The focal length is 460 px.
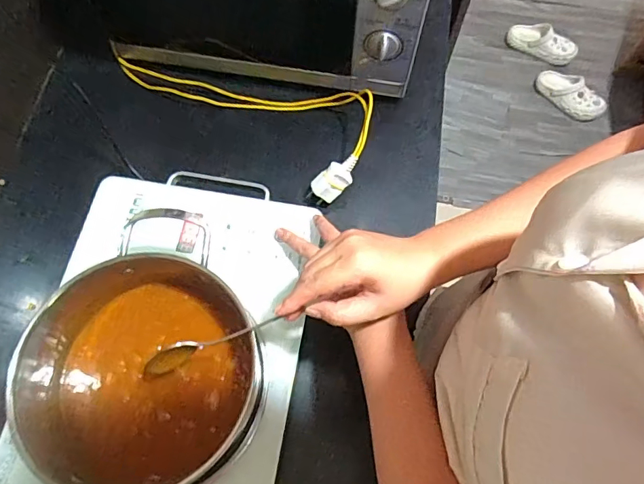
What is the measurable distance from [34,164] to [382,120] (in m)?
0.493

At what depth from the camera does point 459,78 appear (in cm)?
167.9

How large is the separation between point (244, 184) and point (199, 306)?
6.82 inches

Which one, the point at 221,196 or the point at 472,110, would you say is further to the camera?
the point at 472,110

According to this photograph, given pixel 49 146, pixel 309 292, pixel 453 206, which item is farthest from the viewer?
pixel 453 206

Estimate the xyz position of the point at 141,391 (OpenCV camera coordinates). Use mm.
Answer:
(-180, 148, 459)

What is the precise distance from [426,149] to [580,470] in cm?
50.8

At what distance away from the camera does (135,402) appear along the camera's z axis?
455 mm

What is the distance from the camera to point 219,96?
2.238ft

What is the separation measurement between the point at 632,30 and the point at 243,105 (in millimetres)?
1691

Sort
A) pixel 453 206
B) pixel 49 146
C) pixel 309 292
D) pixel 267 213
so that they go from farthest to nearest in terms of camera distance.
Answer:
pixel 453 206 > pixel 49 146 > pixel 267 213 > pixel 309 292

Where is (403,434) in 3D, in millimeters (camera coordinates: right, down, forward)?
(66, 155, 372)

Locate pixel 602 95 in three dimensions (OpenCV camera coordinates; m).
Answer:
(0.948, -0.495, 1.556)

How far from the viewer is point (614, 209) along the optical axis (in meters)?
0.232

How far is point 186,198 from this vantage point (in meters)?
0.563

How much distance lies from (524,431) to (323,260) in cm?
21.0

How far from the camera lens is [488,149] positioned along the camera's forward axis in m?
1.593

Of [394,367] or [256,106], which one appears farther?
[256,106]

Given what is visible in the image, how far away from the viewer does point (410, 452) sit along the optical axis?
365 mm

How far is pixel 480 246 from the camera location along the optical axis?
0.396 m

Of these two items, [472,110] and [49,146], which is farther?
[472,110]

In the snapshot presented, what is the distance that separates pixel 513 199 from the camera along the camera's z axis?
419 mm

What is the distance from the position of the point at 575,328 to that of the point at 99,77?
0.705 meters
